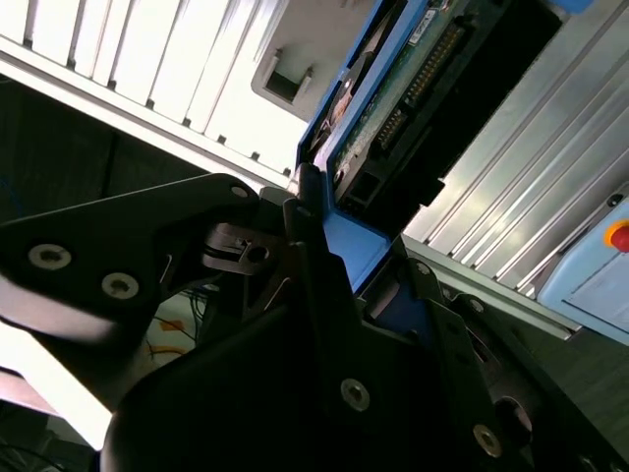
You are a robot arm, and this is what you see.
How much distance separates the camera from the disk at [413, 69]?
11.7 centimetres

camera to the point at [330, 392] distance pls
6.6 centimetres

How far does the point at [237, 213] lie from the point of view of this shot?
10.7 centimetres

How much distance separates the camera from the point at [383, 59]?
14.3 centimetres

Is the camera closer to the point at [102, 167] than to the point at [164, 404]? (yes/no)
no

